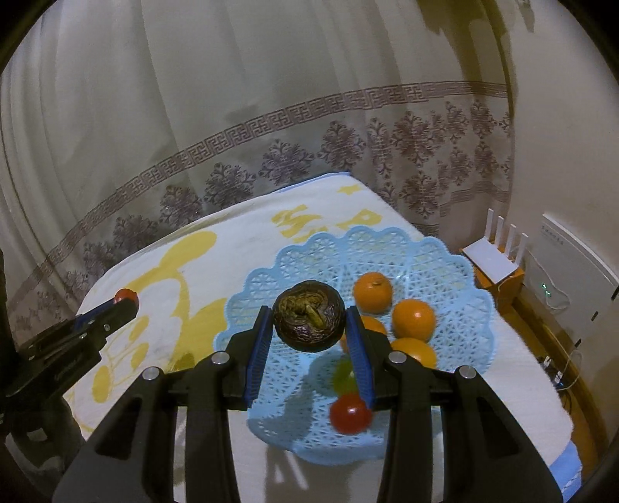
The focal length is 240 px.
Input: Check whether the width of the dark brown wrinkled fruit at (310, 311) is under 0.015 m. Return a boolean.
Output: false
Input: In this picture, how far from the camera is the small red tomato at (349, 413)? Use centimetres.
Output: Measured from the camera, the small red tomato at (349, 413) is 12.1 cm away.
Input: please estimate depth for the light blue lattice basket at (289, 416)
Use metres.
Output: The light blue lattice basket at (289, 416) is at a depth of 0.137 m.
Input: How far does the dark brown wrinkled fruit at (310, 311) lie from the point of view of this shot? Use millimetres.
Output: The range from the camera to the dark brown wrinkled fruit at (310, 311) is 112 mm.
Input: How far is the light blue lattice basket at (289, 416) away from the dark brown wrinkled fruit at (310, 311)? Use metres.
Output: A straight line from the light blue lattice basket at (289, 416) to the dark brown wrinkled fruit at (310, 311) would be 0.090 m long.
